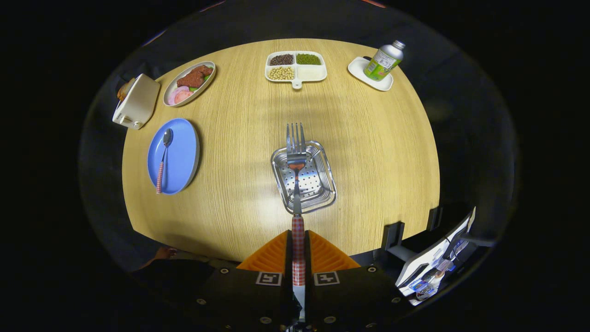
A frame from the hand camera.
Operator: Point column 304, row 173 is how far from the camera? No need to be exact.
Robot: 29 cm
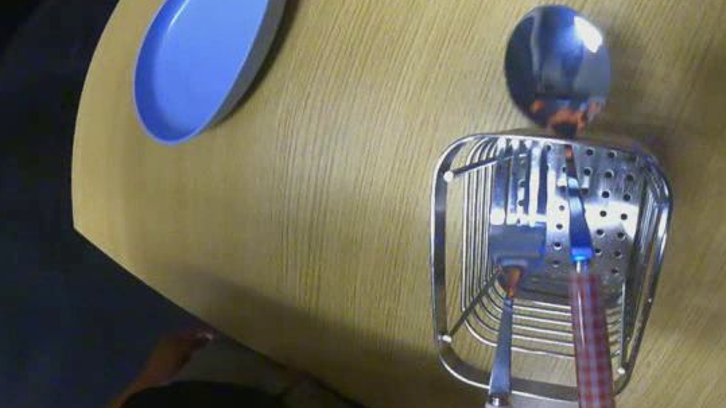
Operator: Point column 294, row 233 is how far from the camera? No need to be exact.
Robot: 35 cm
